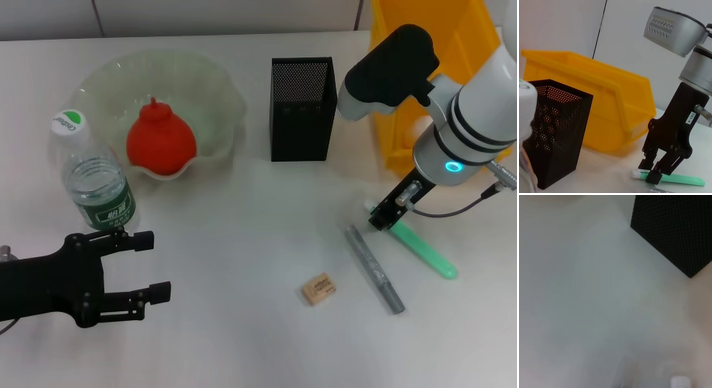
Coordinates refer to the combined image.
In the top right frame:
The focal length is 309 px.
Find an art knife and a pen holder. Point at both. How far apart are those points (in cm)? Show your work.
Art knife: at (682, 180), depth ≈ 46.7 cm
Pen holder: at (556, 131), depth ≈ 34.5 cm
Gap in the image plane ≈ 17.9 cm
Depth gap = 46.7 - 34.5 = 12.2 cm
Total distance = √(gap in the image plane² + depth gap²) = √(17.9² + 12.2²) = 21.7 cm
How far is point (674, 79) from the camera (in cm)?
86.4
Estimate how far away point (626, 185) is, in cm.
42.3
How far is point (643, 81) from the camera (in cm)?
56.8
